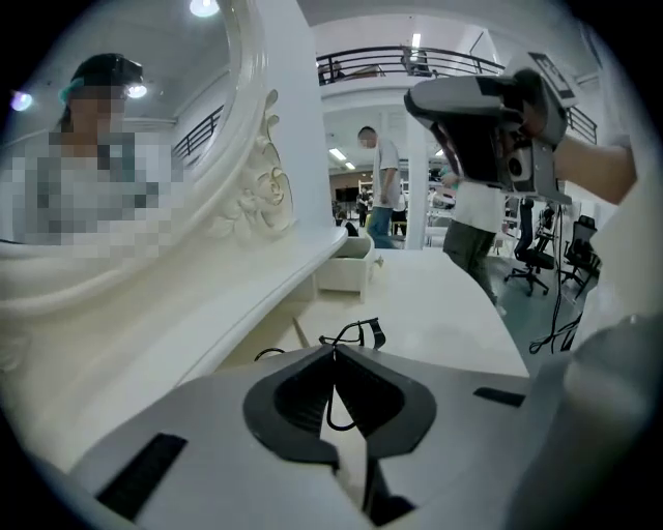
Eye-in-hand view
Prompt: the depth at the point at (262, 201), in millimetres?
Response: Looks like 247 millimetres.

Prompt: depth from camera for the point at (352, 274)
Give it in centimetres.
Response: Somewhere near 24 centimetres.

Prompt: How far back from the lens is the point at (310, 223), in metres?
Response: It's 0.58 metres away.

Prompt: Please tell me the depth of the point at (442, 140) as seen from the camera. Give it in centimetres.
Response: I'd say 12 centimetres.

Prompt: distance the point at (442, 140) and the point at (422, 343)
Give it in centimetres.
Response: Estimated: 23 centimetres.

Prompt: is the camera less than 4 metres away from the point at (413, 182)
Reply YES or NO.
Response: YES

